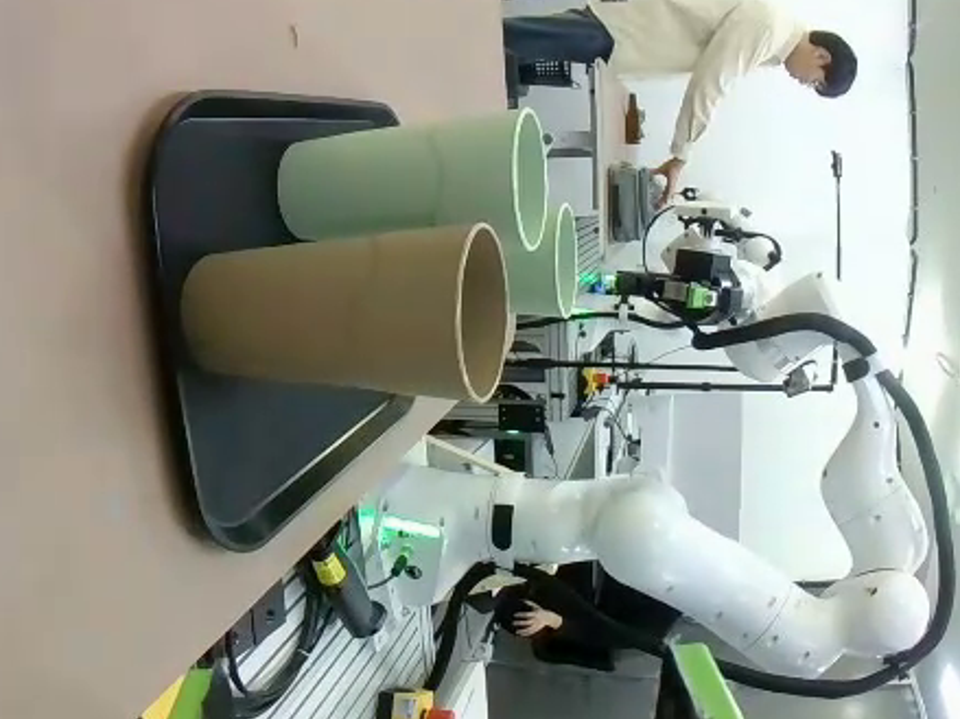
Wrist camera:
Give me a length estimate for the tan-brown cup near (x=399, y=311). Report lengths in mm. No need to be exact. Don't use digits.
One hundred seventy millimetres.

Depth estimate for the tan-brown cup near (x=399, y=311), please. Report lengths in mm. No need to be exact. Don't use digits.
Three hundred forty-nine millimetres.

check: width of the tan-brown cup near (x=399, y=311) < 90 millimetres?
Yep.

